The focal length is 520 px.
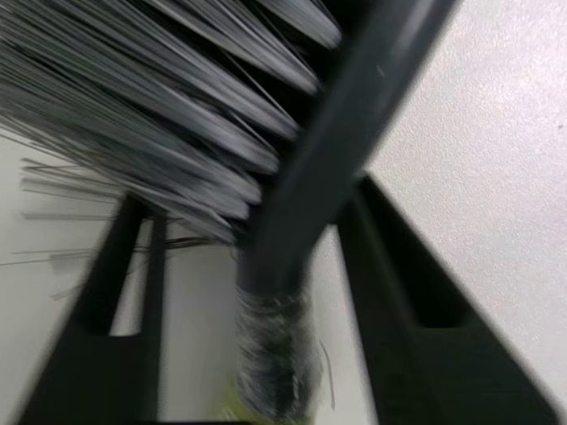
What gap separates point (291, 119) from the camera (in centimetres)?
8.9

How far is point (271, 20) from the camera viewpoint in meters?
0.08

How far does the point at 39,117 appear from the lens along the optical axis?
0.08 m

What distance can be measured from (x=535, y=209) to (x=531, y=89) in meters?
0.03

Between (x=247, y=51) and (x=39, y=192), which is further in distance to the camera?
(x=39, y=192)

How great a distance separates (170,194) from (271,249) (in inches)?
0.84

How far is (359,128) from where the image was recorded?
0.284 feet

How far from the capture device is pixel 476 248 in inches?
5.49

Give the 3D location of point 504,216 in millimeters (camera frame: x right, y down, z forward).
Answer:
(55, 1, 138)

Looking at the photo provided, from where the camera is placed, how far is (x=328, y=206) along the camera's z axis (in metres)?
0.09

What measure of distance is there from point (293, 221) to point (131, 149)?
0.103 feet

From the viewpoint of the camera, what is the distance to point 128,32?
0.261ft

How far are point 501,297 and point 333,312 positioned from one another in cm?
4.3

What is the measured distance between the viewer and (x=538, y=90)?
0.13m

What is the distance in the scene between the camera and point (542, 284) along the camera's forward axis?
144 millimetres

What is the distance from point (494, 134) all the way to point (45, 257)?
0.12m

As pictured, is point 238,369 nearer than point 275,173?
No

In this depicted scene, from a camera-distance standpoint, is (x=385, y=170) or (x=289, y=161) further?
(x=385, y=170)

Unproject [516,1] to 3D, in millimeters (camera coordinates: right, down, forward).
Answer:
(53, -48, 124)

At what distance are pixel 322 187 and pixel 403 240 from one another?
17 mm

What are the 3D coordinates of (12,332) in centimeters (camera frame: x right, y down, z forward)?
(-7.5, 3.3, 13.6)
